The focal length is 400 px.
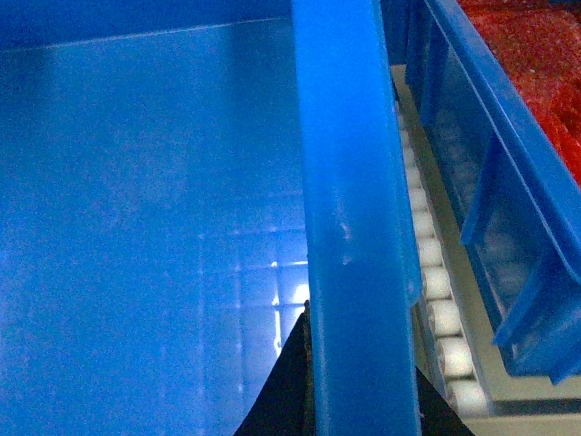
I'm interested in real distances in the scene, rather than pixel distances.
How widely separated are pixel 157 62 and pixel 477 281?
331 mm

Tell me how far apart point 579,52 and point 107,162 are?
0.462 meters

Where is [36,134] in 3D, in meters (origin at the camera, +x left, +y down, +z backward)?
(0.176, -0.058, -0.282)

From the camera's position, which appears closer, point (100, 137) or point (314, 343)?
point (314, 343)

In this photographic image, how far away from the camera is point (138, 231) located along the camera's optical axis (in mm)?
243

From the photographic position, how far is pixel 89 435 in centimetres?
20.7

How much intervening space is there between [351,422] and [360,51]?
2.54 inches

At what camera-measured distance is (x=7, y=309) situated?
238 millimetres

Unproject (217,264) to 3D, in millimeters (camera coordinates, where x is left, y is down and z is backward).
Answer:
(42, 27, -233)

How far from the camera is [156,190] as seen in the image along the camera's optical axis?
250 mm

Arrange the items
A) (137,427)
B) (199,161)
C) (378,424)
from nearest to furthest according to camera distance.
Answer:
(378,424), (137,427), (199,161)

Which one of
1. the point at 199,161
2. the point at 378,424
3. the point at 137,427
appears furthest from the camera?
the point at 199,161

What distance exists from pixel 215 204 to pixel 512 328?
0.795 ft

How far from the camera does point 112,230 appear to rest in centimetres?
24.5

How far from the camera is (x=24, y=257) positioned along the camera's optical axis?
0.810 ft

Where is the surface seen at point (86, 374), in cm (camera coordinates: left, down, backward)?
(11.2, 8.6, -21.8)

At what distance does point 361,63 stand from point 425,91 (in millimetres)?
406

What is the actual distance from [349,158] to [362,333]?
1.18 inches

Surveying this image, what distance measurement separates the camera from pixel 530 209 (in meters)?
0.226

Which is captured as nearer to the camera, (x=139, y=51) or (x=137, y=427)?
(x=137, y=427)

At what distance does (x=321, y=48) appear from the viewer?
7.7cm

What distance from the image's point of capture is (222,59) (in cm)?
27.8

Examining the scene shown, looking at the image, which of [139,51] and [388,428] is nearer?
[388,428]
